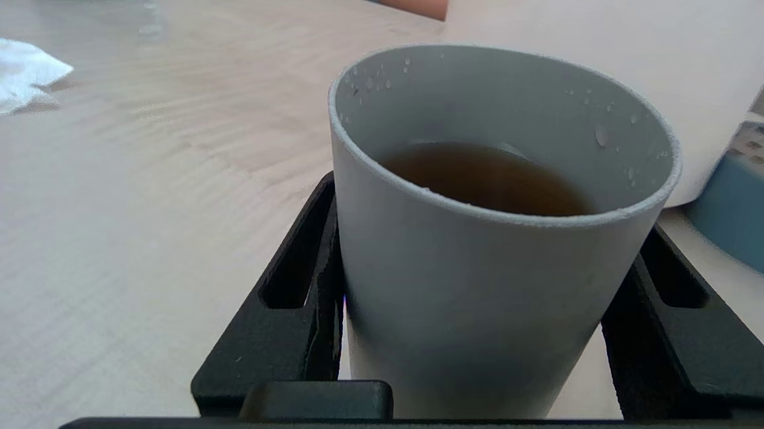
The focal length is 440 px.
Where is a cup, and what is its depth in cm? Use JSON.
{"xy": [484, 284], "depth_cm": 7.4}
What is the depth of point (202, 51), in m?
0.455
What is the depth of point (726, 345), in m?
0.074
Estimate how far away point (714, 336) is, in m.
0.076
